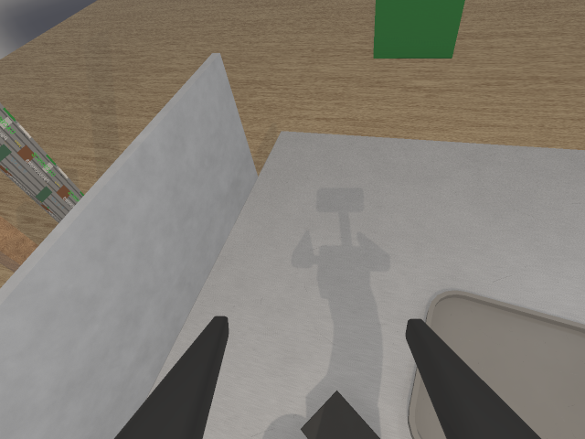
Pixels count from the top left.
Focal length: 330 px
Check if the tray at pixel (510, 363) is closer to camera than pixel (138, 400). yep
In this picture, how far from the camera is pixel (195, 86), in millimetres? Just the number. 662
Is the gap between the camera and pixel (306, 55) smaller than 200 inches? yep
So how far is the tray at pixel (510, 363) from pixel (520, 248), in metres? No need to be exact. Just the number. 0.20
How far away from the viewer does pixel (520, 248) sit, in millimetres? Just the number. 536
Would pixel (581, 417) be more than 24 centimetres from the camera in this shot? yep
